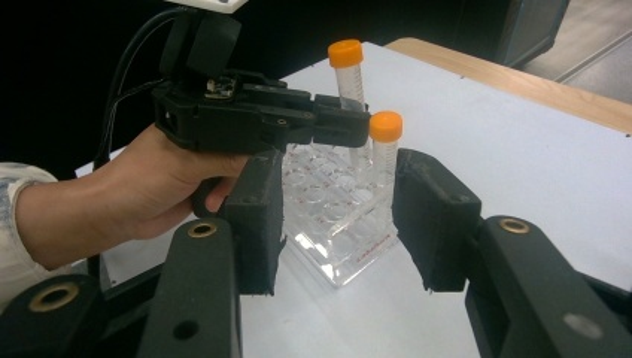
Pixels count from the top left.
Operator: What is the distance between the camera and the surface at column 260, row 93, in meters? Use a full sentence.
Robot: From the lens, the surface at column 260, row 93 is about 0.227 m away.
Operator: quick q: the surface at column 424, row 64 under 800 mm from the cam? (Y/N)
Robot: Y
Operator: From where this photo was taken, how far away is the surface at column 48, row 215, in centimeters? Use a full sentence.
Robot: Seen from the camera, the surface at column 48, row 215 lies at a depth of 19.9 cm.
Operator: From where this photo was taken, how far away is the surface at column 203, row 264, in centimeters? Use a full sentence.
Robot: The surface at column 203, row 264 sits 6.0 cm from the camera.
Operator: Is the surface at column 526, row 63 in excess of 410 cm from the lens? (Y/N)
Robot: N
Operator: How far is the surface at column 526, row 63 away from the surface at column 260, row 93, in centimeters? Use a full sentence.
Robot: distance from the surface at column 526, row 63 to the surface at column 260, row 93 is roughly 207.7 cm
